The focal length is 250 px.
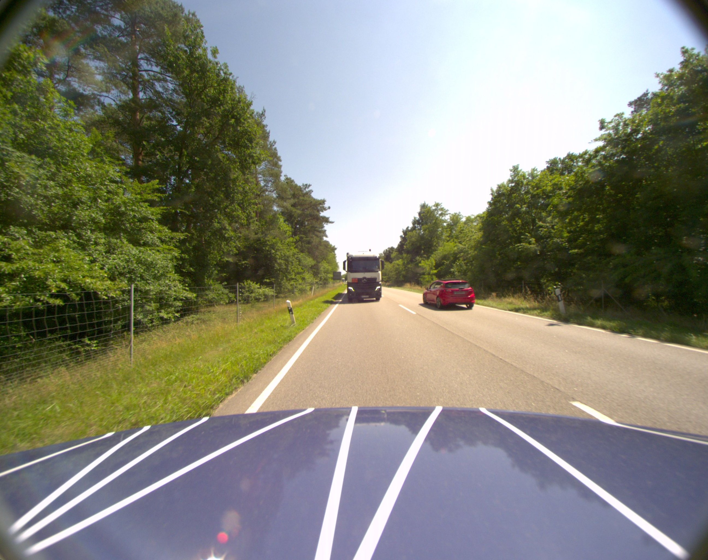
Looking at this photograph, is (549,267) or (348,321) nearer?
(348,321)

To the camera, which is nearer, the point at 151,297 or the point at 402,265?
the point at 151,297

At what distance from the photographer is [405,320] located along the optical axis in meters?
9.96

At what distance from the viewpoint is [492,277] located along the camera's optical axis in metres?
20.2

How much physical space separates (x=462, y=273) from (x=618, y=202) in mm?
18185

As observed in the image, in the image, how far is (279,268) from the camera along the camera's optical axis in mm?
25455

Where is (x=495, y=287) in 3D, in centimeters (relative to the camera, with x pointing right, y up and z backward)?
(1130, -37, -2013)

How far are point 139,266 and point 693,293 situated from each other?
18134 mm

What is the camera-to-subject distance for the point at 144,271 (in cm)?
804

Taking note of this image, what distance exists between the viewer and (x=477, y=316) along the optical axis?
1053 cm

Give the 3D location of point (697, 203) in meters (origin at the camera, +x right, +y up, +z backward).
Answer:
(11.91, 2.74, -8.66)

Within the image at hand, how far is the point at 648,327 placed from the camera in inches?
285

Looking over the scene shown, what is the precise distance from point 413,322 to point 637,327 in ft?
20.3

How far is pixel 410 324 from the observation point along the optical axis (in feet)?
29.5

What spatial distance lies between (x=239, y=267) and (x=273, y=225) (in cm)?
651

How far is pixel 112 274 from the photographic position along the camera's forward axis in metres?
7.30

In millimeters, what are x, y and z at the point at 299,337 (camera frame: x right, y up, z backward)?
(-1691, -1628, -7477)

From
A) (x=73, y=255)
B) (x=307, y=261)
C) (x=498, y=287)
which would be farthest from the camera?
(x=307, y=261)

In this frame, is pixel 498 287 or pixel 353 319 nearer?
pixel 353 319

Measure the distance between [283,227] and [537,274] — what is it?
85.2 ft

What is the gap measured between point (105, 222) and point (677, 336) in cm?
1794

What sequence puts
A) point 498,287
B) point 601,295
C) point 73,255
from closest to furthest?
1. point 73,255
2. point 601,295
3. point 498,287

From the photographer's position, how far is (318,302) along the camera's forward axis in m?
18.6
